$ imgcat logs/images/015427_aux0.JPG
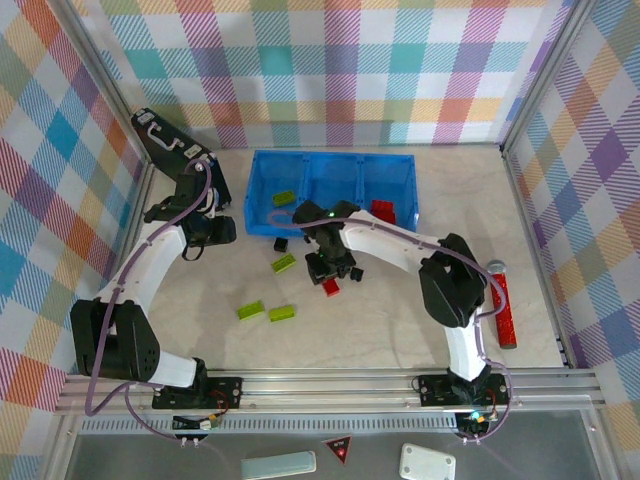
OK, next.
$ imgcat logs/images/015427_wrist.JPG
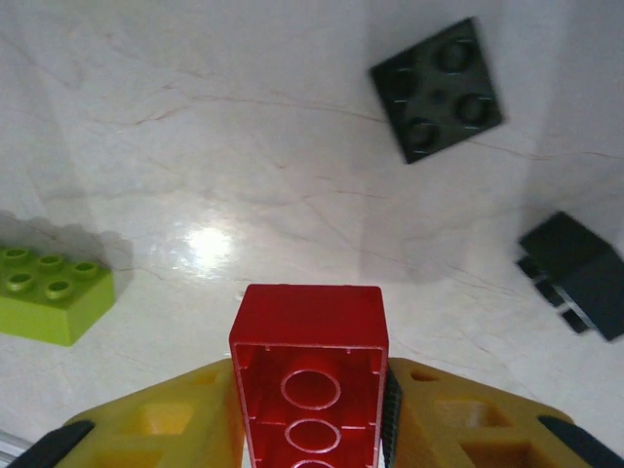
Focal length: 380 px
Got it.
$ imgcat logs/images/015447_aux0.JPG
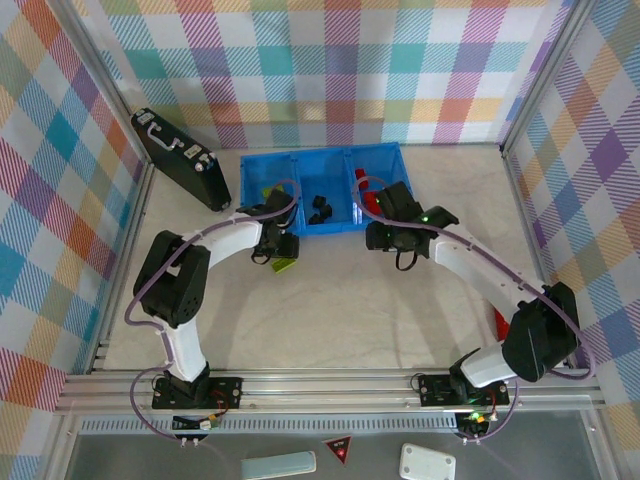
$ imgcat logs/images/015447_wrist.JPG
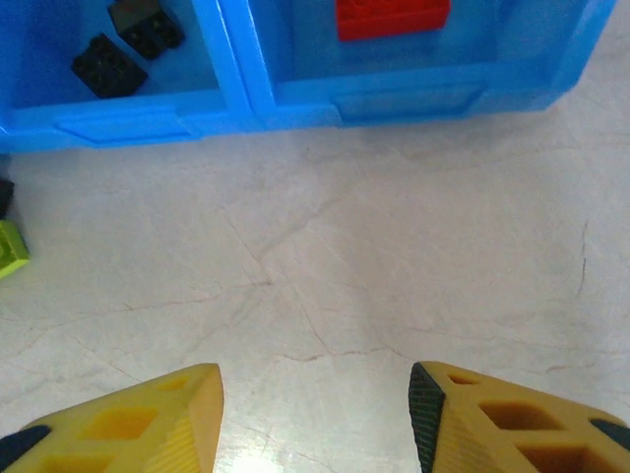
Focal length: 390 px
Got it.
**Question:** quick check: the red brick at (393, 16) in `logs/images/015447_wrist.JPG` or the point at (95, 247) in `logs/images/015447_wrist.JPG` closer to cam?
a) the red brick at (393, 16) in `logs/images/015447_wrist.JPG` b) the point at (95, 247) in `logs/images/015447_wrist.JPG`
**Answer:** a) the red brick at (393, 16) in `logs/images/015447_wrist.JPG`

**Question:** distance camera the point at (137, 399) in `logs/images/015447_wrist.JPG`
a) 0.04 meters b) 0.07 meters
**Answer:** b) 0.07 meters

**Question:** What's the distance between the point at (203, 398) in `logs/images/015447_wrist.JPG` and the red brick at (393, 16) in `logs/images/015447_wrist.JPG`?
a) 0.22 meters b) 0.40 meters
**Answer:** a) 0.22 meters

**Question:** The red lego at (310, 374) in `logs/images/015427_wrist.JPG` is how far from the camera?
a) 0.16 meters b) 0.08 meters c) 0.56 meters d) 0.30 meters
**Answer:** b) 0.08 meters

